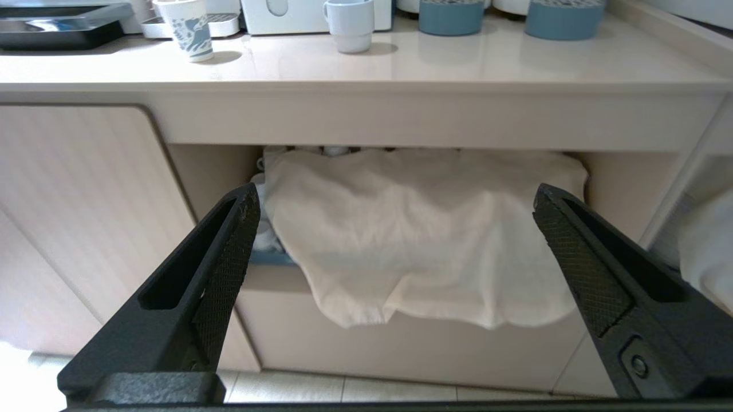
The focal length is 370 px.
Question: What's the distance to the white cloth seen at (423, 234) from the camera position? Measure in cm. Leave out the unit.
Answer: 80

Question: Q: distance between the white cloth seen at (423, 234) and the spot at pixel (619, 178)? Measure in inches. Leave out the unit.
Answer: 15

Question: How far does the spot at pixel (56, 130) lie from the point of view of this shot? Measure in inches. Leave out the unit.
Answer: 24

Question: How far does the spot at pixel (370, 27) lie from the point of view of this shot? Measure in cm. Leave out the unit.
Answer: 60

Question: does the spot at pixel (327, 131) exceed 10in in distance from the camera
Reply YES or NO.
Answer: YES

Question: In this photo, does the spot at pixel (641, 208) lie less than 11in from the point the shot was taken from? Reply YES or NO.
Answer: NO

